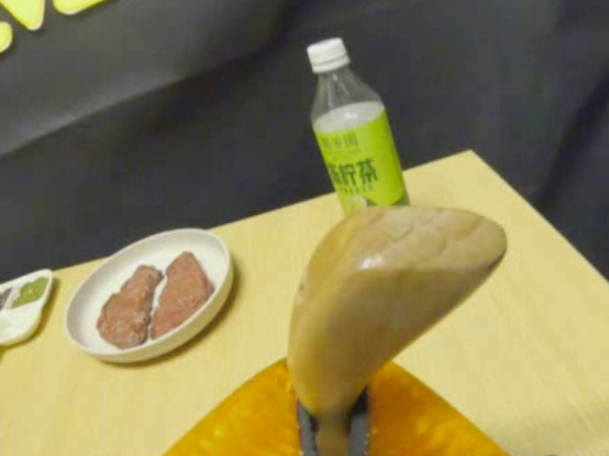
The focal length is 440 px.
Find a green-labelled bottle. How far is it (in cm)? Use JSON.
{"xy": [353, 137], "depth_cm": 33.2}
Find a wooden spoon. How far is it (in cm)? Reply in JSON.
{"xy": [378, 297], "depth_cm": 8.1}
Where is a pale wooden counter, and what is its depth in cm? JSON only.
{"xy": [544, 366], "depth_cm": 23.0}
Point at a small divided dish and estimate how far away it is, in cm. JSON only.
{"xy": [6, 313], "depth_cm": 45.0}
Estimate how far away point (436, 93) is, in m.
0.640
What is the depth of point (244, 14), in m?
0.582
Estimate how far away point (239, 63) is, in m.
0.611
